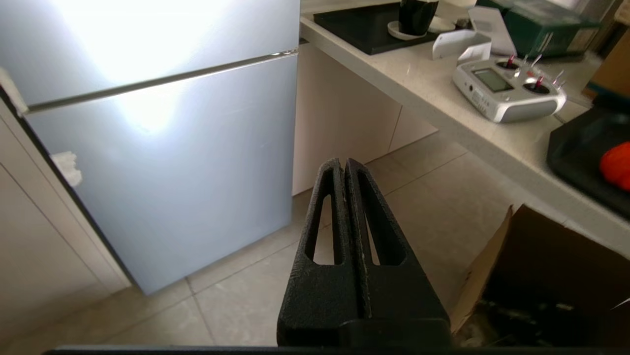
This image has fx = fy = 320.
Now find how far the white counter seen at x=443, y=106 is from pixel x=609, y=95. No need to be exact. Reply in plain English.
The segment joining pixel x=609, y=95 and the white counter seen at x=443, y=106 has a length of 373 millimeters.
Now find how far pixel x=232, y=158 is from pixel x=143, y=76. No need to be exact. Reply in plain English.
The segment joining pixel x=143, y=76 and pixel x=232, y=158 has a length of 341 millimeters.
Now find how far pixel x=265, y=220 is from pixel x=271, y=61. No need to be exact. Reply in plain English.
The segment joining pixel x=271, y=61 and pixel x=265, y=220 has a length of 628 millimeters.
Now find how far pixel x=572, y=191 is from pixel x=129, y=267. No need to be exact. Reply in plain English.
The segment joining pixel x=129, y=267 and pixel x=572, y=191 has a length of 1118 millimeters.
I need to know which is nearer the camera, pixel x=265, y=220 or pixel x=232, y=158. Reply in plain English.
Comparing how far pixel x=265, y=220 and pixel x=232, y=158 are from the camera, the nearer is pixel x=232, y=158.
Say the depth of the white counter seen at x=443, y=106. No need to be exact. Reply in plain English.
The white counter seen at x=443, y=106 is at a depth of 612 millimeters.
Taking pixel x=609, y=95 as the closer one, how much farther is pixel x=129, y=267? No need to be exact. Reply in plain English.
The camera's distance to pixel x=129, y=267 is greater than its distance to pixel x=609, y=95 by 325 millimeters.
